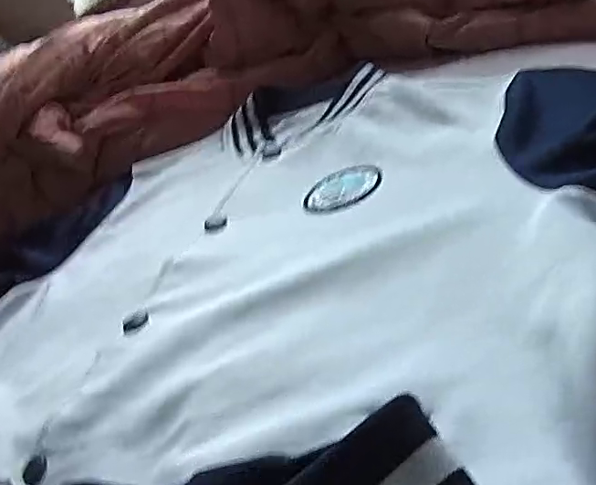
Input: distance from camera to point [503, 442]?
Options: 32 millimetres | 70 millimetres | 151 millimetres
Output: 151 millimetres
Input: How far from the camera would you say point [67, 374] is?
Options: 148 millimetres | 322 millimetres
Output: 322 millimetres
Input: how much further back is point [211, 34] compared to point [311, 226]
Options: 620 millimetres | 409 millimetres
Output: 409 millimetres
Input: What's the depth to point [434, 142]?
Options: 399 millimetres | 185 millimetres
Output: 399 millimetres
Input: How far is point [311, 226] away from point [67, 374]?
Options: 1398 millimetres | 703 millimetres | 354 millimetres | 178 millimetres
Output: 178 millimetres
Input: Identify the one closer to the camera: point [466, 372] or point [193, 119].
Options: point [193, 119] | point [466, 372]
Output: point [466, 372]
Input: Estimate the real-world distance between point [434, 142] and point [193, 119].
Options: 390 millimetres | 276 millimetres
Output: 390 millimetres
Input: If you stretched a string from point [211, 34] straight to point [466, 372], how long would it be?
Options: 1812 millimetres | 1123 millimetres | 2922 millimetres | 696 millimetres
Output: 696 millimetres
